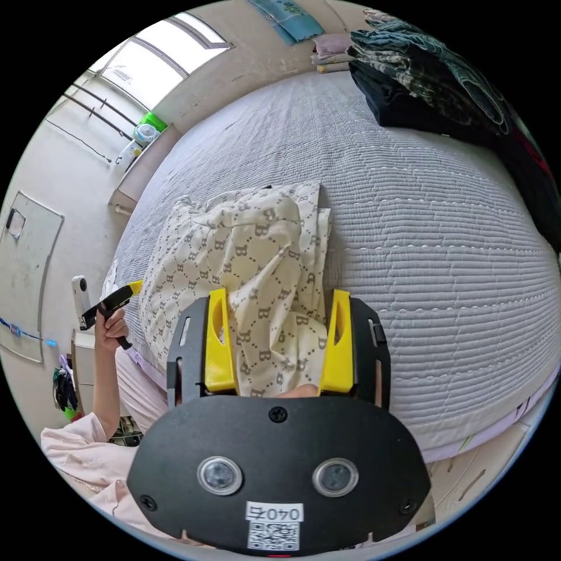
the surface at <318, 177> vs the surface at <384, 184> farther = The surface at <318, 177>
farther from viewpoint the surface at <204, 163> vs the surface at <380, 164> = The surface at <204, 163>
the surface at <221, 156> distance from lens = 40.3 cm
the surface at <351, 163> z distance from camera = 19.5 cm
the surface at <202, 369> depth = 6.3 cm
the surface at <351, 163> to the surface at <221, 156> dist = 42.8 cm
the surface at <202, 369> to the surface at <380, 164> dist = 30.3 cm
straight-line distance the surface at <318, 177> to the surface at <384, 184> = 9.7 cm
